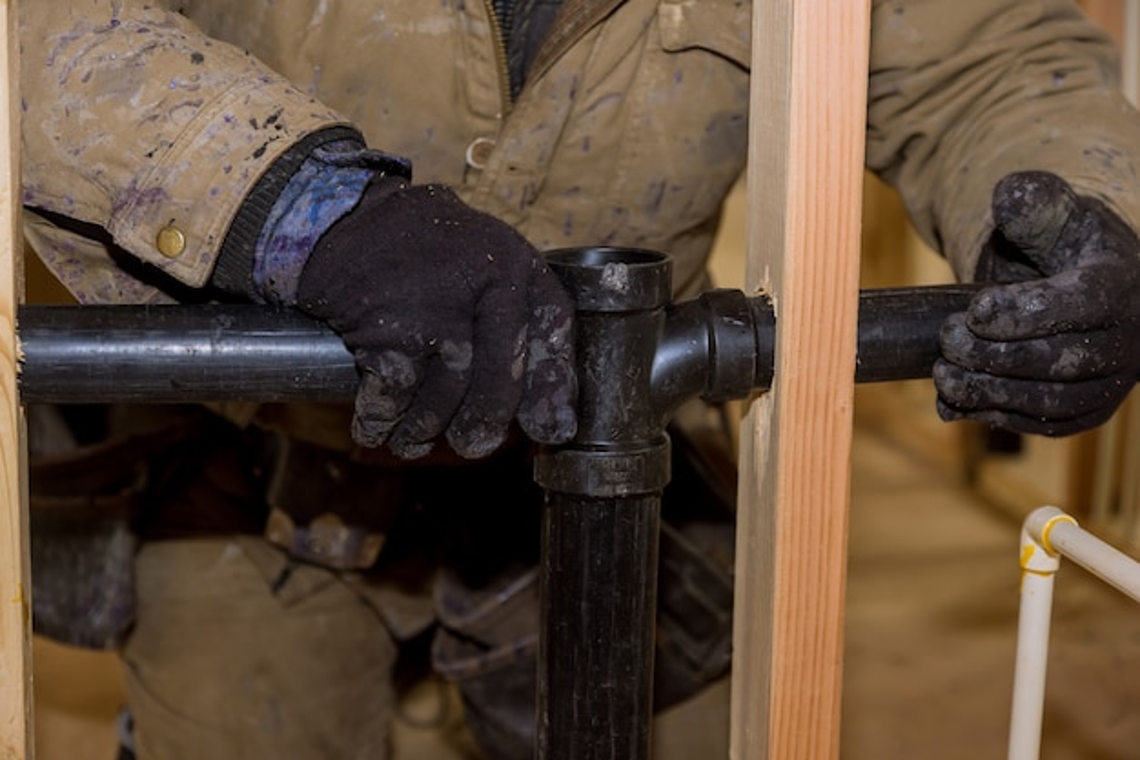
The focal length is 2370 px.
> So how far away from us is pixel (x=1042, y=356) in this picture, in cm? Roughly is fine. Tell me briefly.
From the viewpoint of this photo, pixel (x=1042, y=356) is 131cm away.
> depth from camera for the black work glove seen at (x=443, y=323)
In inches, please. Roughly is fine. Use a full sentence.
The camera sees the black work glove seen at (x=443, y=323) at a depth of 46in.
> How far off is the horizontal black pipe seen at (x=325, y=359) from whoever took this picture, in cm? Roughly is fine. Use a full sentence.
The camera is separated from the horizontal black pipe seen at (x=325, y=359) by 117cm.
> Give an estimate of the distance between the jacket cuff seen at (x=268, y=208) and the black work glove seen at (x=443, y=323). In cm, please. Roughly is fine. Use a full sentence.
Going straight from the jacket cuff seen at (x=268, y=208) to the black work glove seen at (x=443, y=323) covers 15cm.
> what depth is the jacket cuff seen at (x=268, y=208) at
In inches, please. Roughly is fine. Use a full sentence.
In this image, the depth of the jacket cuff seen at (x=268, y=208) is roughly 49in.
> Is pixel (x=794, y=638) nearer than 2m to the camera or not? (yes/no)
yes
